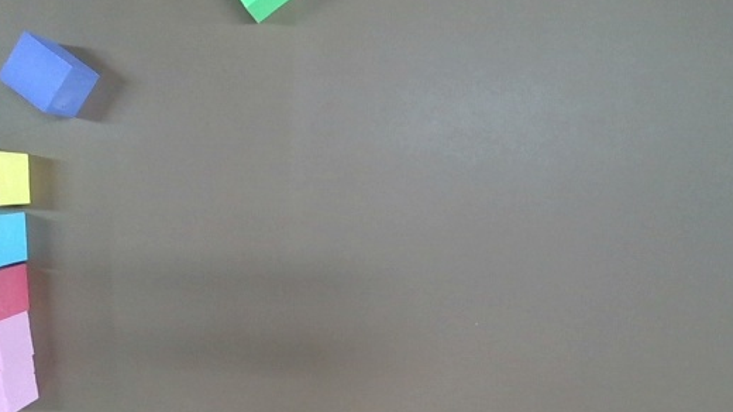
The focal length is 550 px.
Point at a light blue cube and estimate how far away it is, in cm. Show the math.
Pixel: (41, 71)
Edges: (31, 103), (64, 49)
Span in pixels = sqrt((64 - 31)^2 + (103 - 49)^2) = 63 px
True span ≈ 7.0 cm
Depth = focal length * true span / span in pixels = 550 * 7.0 / 63 = 61.1 cm
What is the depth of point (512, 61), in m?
0.617
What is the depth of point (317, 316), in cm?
68.3
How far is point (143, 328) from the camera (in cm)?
69.5
